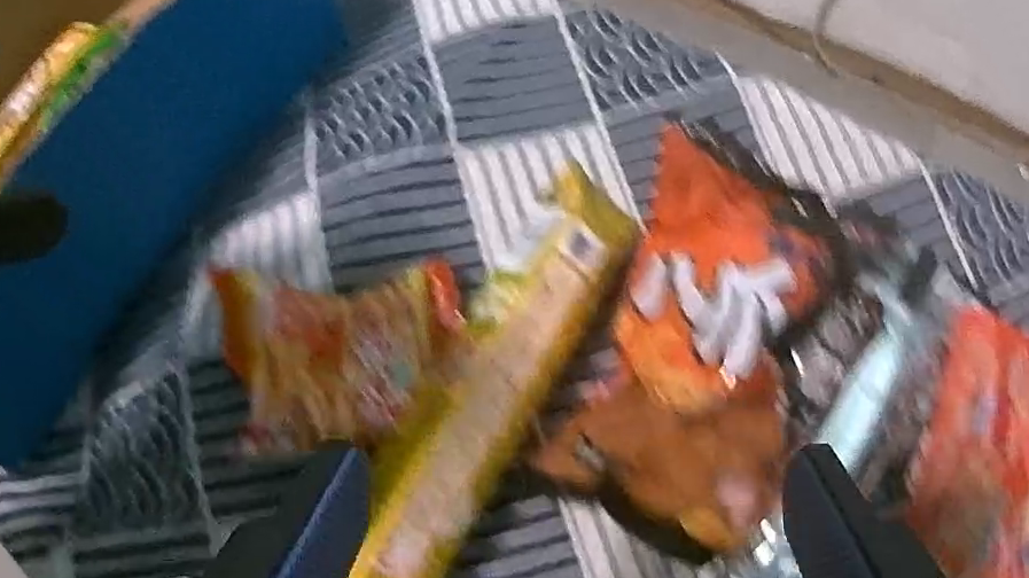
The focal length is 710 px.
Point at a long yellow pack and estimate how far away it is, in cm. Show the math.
Pixel: (493, 406)
Edges: (419, 393), (520, 454)
Size in the image = sqrt((520 - 419)^2 + (454 - 393)^2) = 118 px
True size: about 4.1 cm
Distance = focal length * true size / size in the image = 710 * 4.1 / 118 = 24.7 cm
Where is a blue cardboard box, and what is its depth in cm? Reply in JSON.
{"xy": [149, 131], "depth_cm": 25.3}
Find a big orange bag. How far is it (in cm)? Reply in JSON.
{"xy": [711, 326], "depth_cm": 21.8}
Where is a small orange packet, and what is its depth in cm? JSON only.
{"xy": [344, 360], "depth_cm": 24.2}
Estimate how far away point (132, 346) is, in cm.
26.9
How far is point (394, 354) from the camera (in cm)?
25.2
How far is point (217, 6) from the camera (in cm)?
25.7
